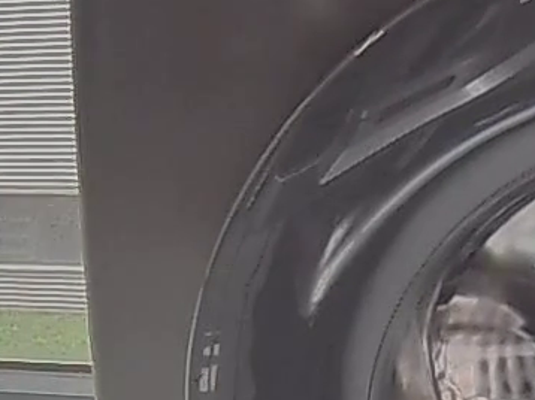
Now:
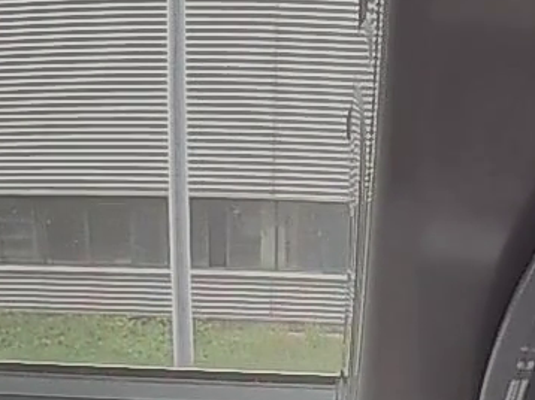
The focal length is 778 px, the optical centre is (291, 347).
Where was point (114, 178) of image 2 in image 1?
[28, 176]
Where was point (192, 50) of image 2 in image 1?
hidden
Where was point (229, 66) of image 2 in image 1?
hidden
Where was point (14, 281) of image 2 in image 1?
out of view
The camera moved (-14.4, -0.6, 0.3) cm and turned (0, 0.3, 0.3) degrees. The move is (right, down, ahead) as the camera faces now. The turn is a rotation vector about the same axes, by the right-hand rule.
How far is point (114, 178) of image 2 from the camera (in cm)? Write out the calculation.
Match in image 1: (28, 176)
Lens distortion: too large to triangulate
Depth by eye ≈ 113.0 cm
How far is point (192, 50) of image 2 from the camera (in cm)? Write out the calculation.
Match in image 1: hidden, so can't triangulate
Depth by eye ≈ 104.2 cm
